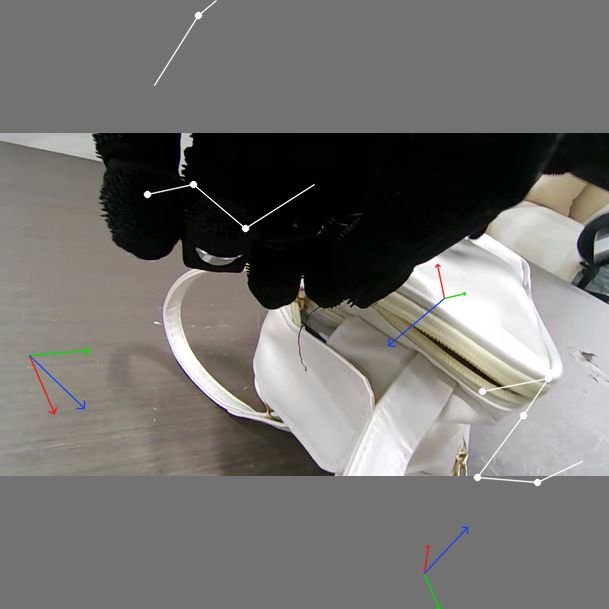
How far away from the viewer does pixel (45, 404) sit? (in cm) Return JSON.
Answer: {"value_cm": 15.2}
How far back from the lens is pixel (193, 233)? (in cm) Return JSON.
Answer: {"value_cm": 10.3}
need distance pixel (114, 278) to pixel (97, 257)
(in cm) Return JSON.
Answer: {"value_cm": 3.2}
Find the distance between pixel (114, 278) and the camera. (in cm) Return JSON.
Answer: {"value_cm": 24.1}
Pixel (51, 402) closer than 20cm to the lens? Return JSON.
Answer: {"value": true}
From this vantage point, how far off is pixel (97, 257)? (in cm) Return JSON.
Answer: {"value_cm": 25.5}
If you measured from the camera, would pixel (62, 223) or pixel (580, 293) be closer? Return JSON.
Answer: {"value": "pixel (62, 223)"}
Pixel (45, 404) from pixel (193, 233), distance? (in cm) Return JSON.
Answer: {"value_cm": 11.6}
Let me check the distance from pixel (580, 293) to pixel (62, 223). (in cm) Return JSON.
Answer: {"value_cm": 105.5}
